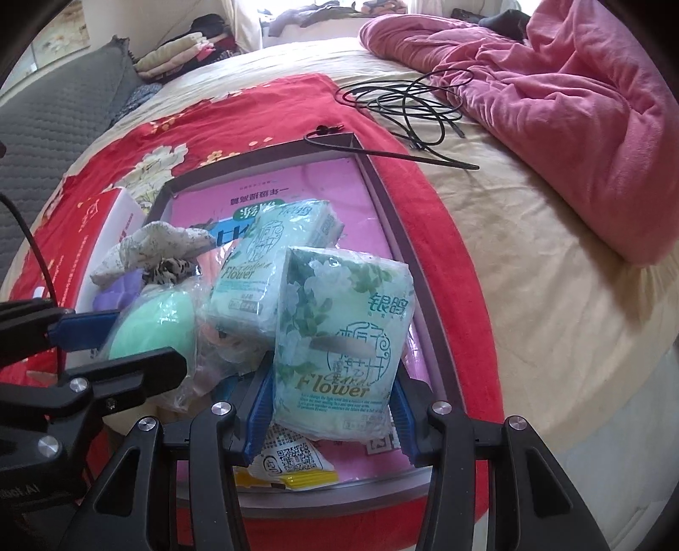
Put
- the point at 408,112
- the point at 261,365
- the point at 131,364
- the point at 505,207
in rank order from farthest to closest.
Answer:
the point at 408,112
the point at 505,207
the point at 261,365
the point at 131,364

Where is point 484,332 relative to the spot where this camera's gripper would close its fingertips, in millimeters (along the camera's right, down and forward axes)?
(98, -9, 22)

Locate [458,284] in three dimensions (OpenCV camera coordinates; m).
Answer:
(0.086, -0.004, 0.167)

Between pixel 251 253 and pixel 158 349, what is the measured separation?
65 millimetres

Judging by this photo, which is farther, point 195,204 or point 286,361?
point 195,204

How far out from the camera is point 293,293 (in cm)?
9.0

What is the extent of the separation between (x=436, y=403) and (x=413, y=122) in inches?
15.16

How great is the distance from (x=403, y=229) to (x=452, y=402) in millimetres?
111

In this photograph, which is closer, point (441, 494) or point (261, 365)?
point (441, 494)

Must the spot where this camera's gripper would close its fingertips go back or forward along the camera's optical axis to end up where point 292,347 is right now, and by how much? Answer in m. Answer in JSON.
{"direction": "back", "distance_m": 0.037}

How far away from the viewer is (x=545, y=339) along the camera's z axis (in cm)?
15.3

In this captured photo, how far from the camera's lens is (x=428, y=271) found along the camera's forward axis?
0.172 metres

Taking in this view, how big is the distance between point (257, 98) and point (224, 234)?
395 mm

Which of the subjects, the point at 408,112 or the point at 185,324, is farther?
the point at 408,112

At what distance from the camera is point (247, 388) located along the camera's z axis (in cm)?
8.7

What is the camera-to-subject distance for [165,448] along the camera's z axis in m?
0.059

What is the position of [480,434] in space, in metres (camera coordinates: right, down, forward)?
(0.048, 0.047, 0.066)

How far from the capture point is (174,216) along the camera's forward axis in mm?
242

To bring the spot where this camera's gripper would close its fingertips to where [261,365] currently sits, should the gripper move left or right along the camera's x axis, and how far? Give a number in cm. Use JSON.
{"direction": "left", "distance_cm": 3.0}

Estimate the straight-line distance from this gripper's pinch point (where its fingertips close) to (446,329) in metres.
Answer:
0.075

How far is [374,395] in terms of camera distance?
0.302ft

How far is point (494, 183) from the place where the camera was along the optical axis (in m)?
0.240

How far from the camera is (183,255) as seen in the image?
0.149m

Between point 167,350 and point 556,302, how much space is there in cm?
27.0

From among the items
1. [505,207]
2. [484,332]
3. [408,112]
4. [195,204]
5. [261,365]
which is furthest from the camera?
[408,112]

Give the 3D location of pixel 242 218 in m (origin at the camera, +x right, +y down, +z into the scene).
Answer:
(-0.086, -0.068, 0.230)

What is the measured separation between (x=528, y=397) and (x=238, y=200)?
30.7cm
